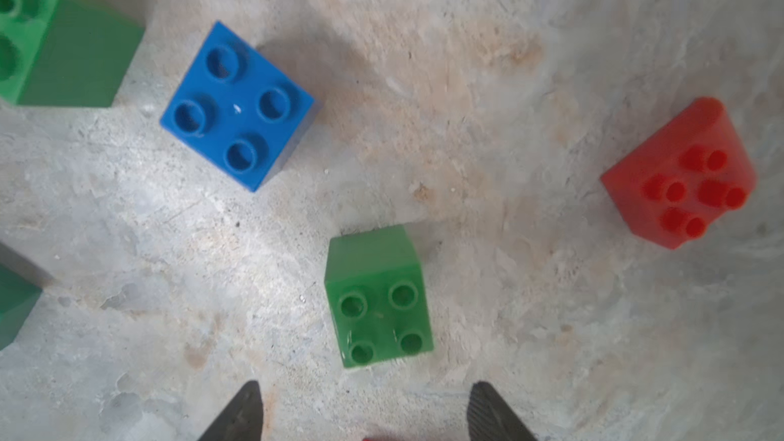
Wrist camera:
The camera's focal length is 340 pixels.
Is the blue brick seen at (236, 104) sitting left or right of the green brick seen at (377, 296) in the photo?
Left.

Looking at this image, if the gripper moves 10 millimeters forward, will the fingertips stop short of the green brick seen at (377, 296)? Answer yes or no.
Yes.

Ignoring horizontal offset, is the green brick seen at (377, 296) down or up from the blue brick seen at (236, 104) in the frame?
Down.

